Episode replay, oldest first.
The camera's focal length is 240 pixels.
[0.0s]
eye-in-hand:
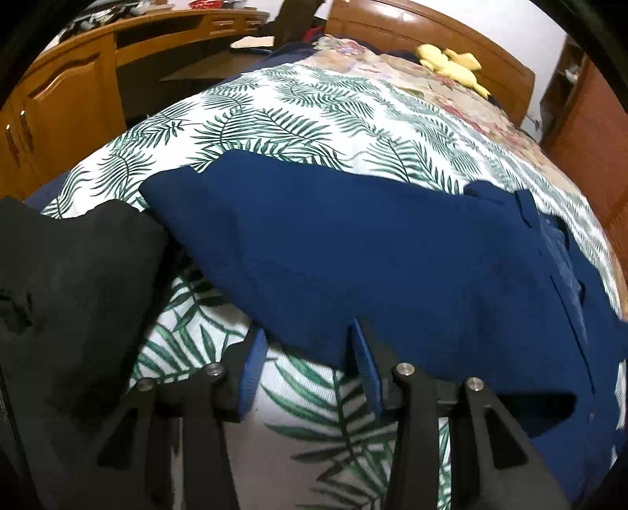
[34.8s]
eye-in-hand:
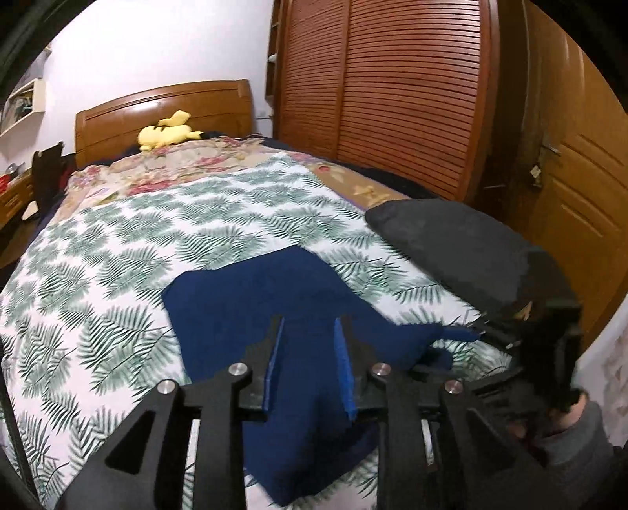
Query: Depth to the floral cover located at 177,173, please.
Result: 0.979 meters
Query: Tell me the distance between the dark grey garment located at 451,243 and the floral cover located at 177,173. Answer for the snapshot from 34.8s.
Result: 1.149 meters
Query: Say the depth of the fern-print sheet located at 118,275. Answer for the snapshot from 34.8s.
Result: 0.383 meters
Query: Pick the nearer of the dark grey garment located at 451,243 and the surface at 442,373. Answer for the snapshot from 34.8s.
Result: the surface at 442,373
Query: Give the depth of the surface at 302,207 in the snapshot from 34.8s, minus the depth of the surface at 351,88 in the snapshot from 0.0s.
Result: 0.253 meters
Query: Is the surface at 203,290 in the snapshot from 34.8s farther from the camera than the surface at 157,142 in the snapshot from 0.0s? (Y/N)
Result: Y
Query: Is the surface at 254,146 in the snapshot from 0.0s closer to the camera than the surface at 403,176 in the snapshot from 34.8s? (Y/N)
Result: Y
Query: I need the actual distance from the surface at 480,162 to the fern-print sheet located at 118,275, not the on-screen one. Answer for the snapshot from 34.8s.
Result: 0.994 meters
